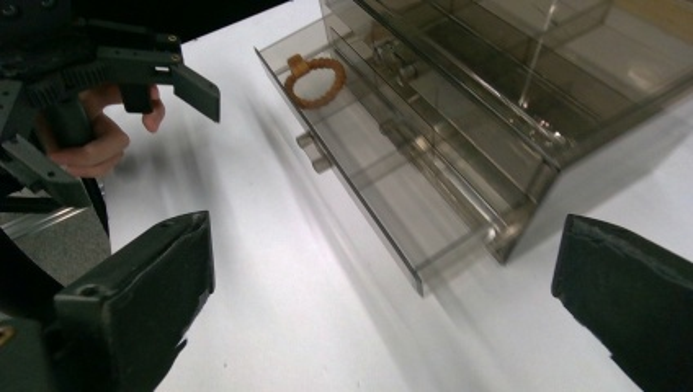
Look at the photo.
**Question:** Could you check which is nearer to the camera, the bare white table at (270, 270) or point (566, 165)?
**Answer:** Should be point (566, 165).

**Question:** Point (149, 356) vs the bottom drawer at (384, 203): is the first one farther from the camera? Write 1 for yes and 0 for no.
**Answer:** 0

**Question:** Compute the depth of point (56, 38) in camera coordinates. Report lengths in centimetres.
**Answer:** Somewhere near 21.4 centimetres.

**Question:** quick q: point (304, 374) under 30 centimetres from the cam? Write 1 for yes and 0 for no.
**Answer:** 1

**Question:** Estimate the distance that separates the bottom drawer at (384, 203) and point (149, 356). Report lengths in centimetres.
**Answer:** approx 21.3 centimetres

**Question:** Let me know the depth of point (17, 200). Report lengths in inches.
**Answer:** Around 44.6 inches.

